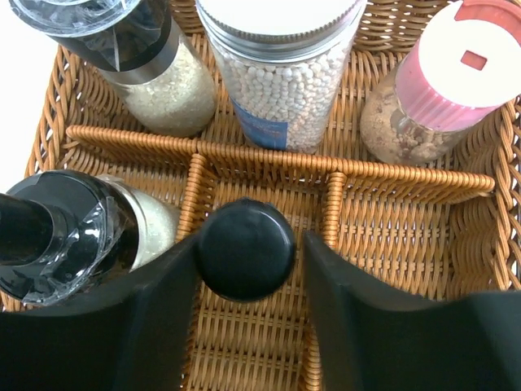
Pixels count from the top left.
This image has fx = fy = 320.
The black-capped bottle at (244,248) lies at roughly 126 mm from the camera.
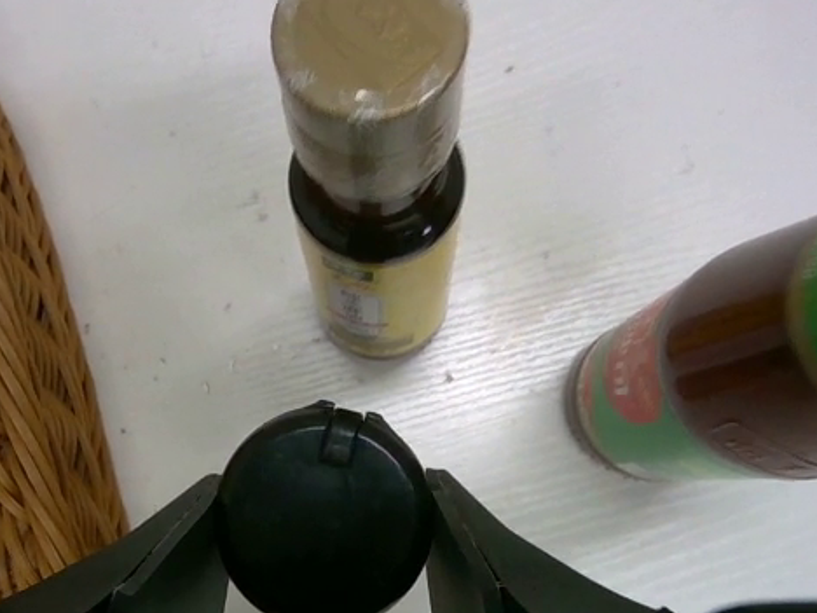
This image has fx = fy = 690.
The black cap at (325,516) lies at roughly 128 mm from the camera.
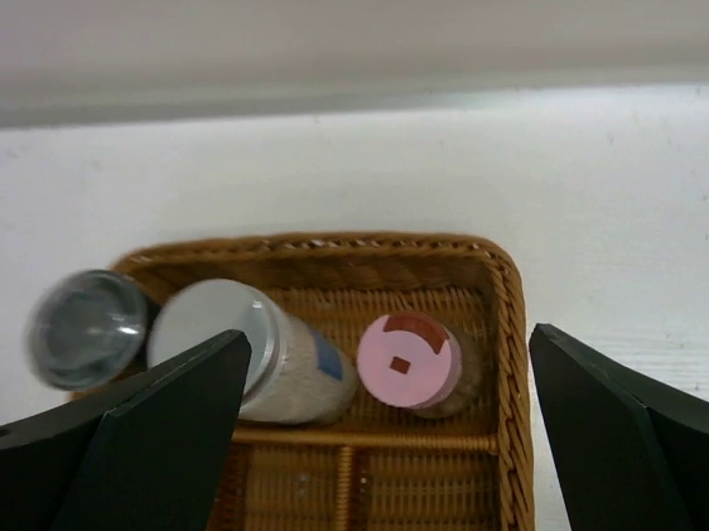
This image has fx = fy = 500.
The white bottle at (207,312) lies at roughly 218 mm from the camera.
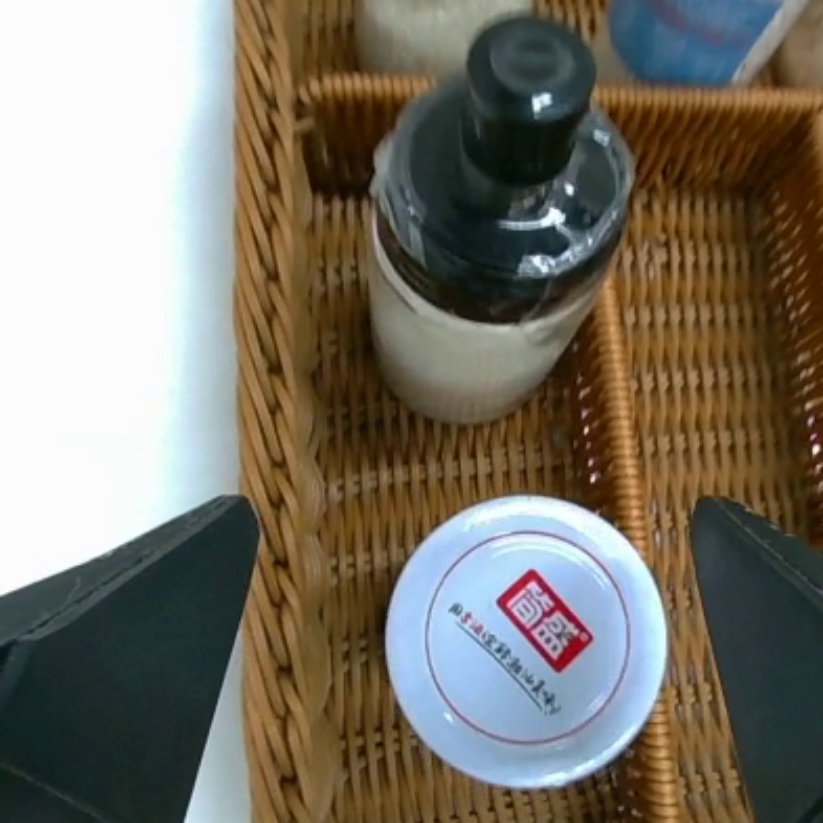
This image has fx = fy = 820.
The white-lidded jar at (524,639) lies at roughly 174 mm from the camera.
